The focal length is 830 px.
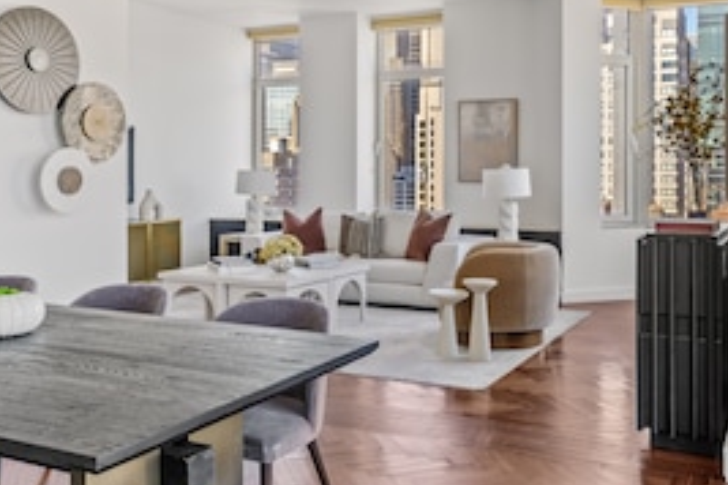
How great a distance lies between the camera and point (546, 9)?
7803 mm

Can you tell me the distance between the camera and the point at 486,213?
8466mm

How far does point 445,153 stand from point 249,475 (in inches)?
219

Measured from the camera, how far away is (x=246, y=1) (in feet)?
27.8

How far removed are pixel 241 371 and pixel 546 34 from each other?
6.52 m

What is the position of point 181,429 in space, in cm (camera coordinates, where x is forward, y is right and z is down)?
(172, -37, 37)

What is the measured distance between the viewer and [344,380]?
16.9 feet

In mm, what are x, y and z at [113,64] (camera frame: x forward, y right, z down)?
(5061, -1562, -1121)

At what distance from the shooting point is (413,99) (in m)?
9.22

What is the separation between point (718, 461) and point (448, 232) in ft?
14.0

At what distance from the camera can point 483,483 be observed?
11.5ft

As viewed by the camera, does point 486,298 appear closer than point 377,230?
Yes

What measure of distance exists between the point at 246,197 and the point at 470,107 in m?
2.81

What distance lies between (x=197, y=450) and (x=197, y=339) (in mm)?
605

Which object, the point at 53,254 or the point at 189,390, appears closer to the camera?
the point at 189,390

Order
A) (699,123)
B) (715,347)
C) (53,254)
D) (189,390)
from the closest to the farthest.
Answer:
(189,390)
(715,347)
(53,254)
(699,123)

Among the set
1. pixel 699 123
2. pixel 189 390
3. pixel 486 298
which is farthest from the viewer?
pixel 699 123

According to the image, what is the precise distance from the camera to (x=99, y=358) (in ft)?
7.41

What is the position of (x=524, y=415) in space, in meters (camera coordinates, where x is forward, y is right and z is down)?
(4.43, 0.83, 0.88)

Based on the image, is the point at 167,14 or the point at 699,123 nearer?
the point at 699,123

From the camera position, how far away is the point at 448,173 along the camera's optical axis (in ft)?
28.3

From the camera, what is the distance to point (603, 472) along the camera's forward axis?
363 cm

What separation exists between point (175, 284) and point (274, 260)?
708mm
